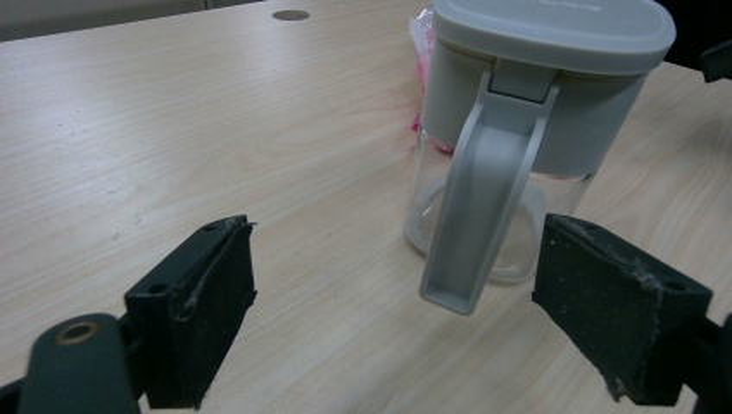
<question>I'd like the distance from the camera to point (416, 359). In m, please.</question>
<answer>0.161</answer>
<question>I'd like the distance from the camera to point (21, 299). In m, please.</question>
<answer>0.160</answer>
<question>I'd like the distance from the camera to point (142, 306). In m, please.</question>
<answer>0.060</answer>
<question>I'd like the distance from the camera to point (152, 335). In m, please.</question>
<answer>0.061</answer>
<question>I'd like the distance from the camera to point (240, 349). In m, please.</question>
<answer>0.155</answer>
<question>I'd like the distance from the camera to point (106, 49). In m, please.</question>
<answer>0.381</answer>
